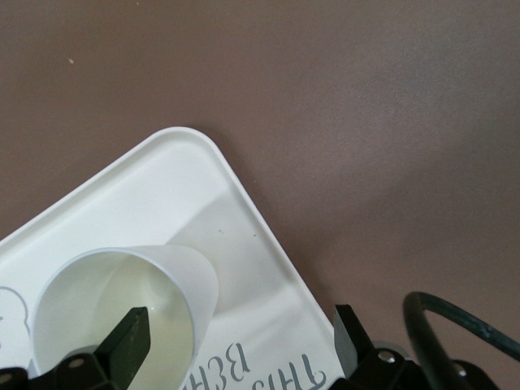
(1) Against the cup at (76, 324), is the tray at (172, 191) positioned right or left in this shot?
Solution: right
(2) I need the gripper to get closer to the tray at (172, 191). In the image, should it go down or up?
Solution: up
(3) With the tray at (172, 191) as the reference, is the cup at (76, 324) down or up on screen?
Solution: down
